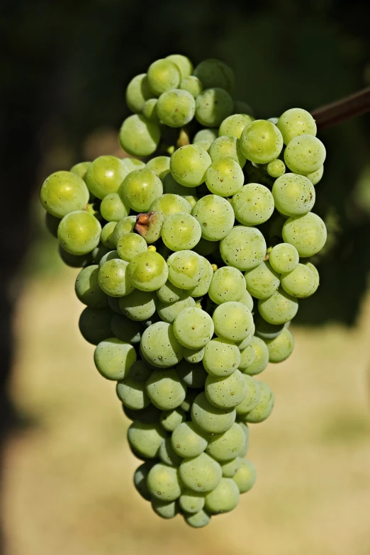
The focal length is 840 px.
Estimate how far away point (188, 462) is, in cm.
28.0
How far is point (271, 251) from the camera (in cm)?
27.1
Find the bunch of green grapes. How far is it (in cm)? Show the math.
Position in the image: (193, 274)
Edges: (189, 522), (203, 62)
Size in the image = √((203 - 189)² + (522 - 62)²) = 460 px
Real size ≈ 15.0 cm
Distance from the camera = focal length × real size / size in the image = 840 × 15.0 / 460 = 27.4 cm
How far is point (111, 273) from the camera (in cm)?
25.4
